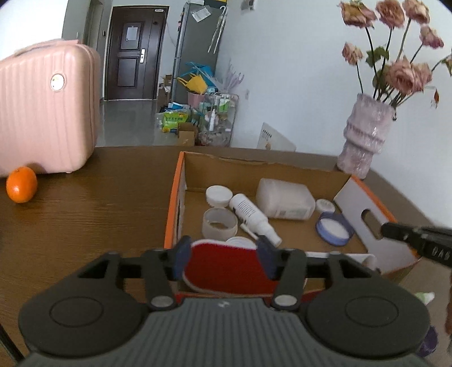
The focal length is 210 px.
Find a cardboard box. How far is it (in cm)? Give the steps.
Location: (187, 131)
Edges: (177, 133), (196, 135)
Size in pixels = sqrt((196 - 177)**2 + (135 - 133)**2) = 19 px
True size ~ 18.1 cm
Distance = focal length * true size / size in pixels = 210 * 18.1 / 19 = 200.1 cm
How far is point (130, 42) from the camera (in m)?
3.178
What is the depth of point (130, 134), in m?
2.430
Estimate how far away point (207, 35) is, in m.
2.235
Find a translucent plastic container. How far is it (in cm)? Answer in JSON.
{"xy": [280, 199], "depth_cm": 30.5}
